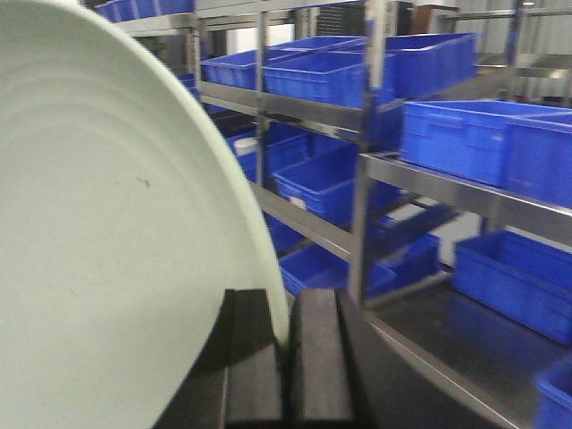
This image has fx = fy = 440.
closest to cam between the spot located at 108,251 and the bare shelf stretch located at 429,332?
spot located at 108,251
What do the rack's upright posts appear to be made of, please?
Silver-coloured metal
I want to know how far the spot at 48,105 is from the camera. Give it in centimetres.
15.2
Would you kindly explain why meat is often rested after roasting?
Resting lets the juices settle back through the meat, so fewer run out when it is carved.
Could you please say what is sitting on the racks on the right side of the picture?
Those are blue open-topped storage bins.
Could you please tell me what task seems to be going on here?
The gripper seems to be handling a pale, rounded item near racks of storage bins.
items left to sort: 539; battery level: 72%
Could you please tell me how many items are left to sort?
There are 539 items left to sort.
